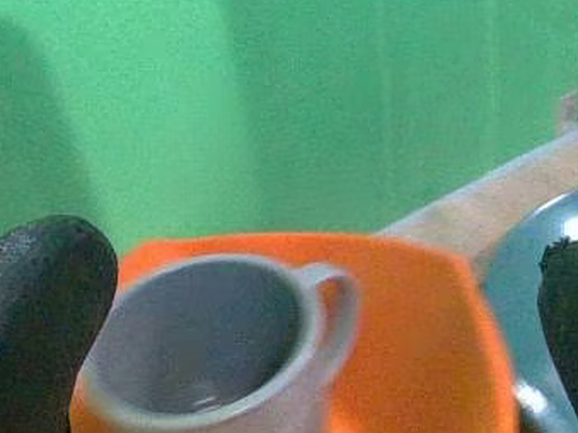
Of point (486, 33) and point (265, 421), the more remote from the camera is point (486, 33).
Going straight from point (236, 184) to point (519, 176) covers 7.9 inches.
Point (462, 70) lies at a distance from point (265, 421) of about 10.4 inches.
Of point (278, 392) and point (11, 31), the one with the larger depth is point (11, 31).
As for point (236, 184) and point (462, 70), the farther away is point (462, 70).
